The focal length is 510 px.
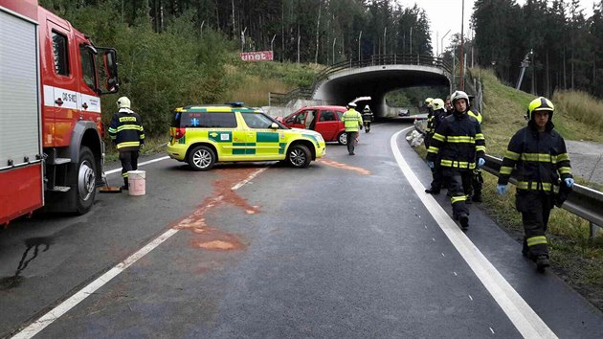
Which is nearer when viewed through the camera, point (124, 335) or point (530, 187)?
point (124, 335)

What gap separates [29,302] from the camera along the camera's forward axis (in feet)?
13.9

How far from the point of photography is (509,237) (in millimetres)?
6566

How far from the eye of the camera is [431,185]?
10430mm

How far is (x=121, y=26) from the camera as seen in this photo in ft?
72.3

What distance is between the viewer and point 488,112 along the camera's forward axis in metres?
34.6

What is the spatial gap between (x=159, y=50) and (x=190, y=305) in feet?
63.9

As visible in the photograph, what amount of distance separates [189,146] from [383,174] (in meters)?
4.83

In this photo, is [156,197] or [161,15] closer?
[156,197]

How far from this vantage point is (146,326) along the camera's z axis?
3775mm

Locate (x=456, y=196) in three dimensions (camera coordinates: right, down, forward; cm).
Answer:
(212, 37, 707)

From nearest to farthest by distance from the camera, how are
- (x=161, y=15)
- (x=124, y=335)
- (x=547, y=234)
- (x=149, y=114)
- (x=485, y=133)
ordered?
(x=124, y=335)
(x=547, y=234)
(x=149, y=114)
(x=485, y=133)
(x=161, y=15)

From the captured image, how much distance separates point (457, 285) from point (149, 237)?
12.3 feet

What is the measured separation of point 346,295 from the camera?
4.43m

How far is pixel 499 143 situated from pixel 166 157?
13.5 meters

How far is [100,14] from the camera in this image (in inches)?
861

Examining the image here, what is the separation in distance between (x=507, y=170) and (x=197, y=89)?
74.5 ft

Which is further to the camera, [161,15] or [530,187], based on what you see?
[161,15]

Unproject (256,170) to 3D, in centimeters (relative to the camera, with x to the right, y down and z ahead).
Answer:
(-115, 4, 1298)

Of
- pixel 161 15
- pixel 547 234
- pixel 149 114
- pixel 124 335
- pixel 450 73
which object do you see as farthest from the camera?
pixel 161 15

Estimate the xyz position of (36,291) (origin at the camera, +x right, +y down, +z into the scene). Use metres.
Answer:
(-2.31, 1.07, 4.49)

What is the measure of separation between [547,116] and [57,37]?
620cm

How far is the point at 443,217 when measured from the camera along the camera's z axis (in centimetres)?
765
